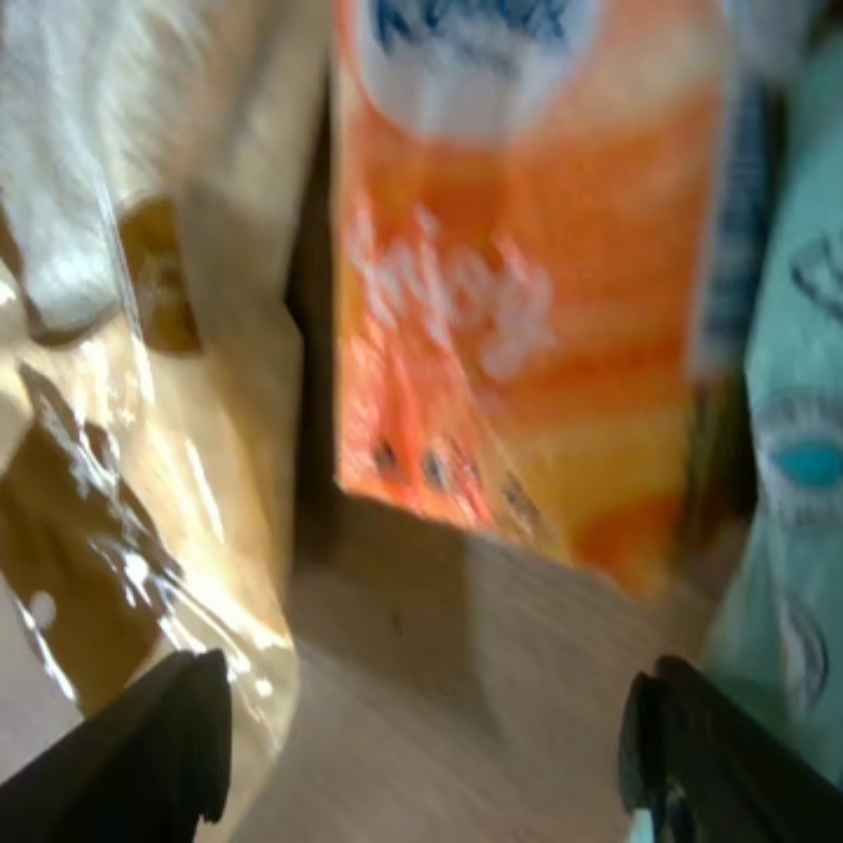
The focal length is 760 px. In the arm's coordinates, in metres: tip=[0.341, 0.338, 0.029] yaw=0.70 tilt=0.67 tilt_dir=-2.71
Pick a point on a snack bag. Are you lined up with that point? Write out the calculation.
Snack bag: at (535, 324)
Going straight down, the gripper lands at: (556, 587)
Offset right in the image ≈ 0.011 m (as if seen from straight overhead; perspective puts the point's pixel left of the landing spot)
Offset up in the image ≈ 0.047 m
Image right, in the arm's axes = (cos(yaw), sin(yaw)) = (cos(0.70), sin(0.70)) = (0.765, 0.644)
Image up, in the arm's axes = (-sin(yaw), cos(yaw)) = (-0.644, 0.765)
Move = offset right * image right + offset up * image up = 0.011 * (0.765, 0.644) + 0.047 * (-0.644, 0.765) = (-0.022, 0.043) m
Target = tip + move = (0.341, 0.338) + (-0.022, 0.043) = (0.319, 0.381) m
Length of the move = sqrt((-0.022)^2 + 0.043^2) = 0.048 m
Lined up (within 0.02 m)? 0.048 >= 0.02, so no
